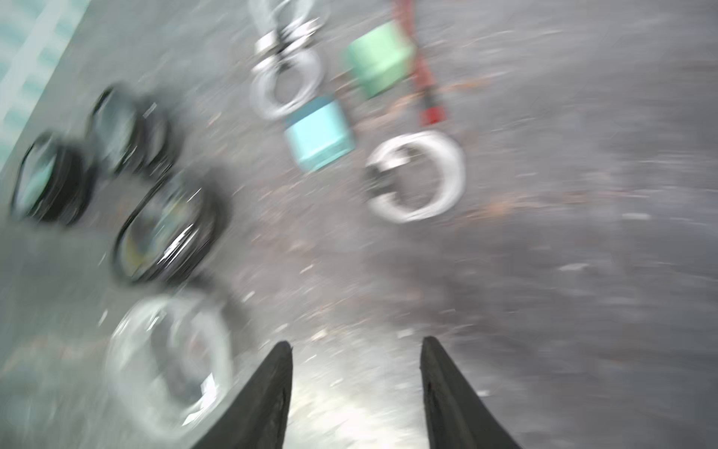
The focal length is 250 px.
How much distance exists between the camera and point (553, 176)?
0.567 ft

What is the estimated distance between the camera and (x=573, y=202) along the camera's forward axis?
16.6 centimetres

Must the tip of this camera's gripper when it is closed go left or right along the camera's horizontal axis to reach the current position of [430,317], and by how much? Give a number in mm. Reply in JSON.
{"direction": "right", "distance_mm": 53}

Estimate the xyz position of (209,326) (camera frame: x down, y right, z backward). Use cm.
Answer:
(8.9, -12.6, -22.0)

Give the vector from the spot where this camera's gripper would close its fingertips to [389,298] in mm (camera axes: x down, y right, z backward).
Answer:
(4, 26, -89)

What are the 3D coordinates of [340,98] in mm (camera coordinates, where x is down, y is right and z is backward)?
(-106, -11, -239)

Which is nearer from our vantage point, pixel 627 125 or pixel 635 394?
pixel 635 394

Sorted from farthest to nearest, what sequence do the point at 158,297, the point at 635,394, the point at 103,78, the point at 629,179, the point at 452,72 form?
the point at 103,78 > the point at 158,297 > the point at 452,72 > the point at 629,179 > the point at 635,394

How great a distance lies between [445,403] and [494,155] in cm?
17.1

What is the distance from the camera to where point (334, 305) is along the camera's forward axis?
19.4 cm

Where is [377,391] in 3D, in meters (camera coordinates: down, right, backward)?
(0.111, 0.017, -0.171)

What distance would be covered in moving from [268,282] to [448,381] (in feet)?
0.57

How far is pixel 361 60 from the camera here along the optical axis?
0.21m

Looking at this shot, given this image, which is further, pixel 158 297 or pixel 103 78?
pixel 103 78

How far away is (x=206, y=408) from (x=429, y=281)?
7.95 inches

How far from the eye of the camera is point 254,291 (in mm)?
216

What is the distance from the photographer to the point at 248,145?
257 millimetres

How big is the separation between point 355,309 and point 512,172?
147mm

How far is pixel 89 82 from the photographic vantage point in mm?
375

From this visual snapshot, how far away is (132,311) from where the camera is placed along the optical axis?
248 mm

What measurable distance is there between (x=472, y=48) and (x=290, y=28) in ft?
0.60

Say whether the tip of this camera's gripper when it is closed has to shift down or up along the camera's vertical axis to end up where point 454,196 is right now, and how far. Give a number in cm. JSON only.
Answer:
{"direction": "up", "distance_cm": 6.5}

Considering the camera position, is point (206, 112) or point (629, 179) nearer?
point (629, 179)

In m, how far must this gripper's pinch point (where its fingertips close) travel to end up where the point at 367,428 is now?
0.11

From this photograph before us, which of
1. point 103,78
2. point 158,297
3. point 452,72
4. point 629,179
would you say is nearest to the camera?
point 629,179

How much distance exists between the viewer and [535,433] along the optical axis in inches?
5.67

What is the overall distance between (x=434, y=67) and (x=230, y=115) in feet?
0.70
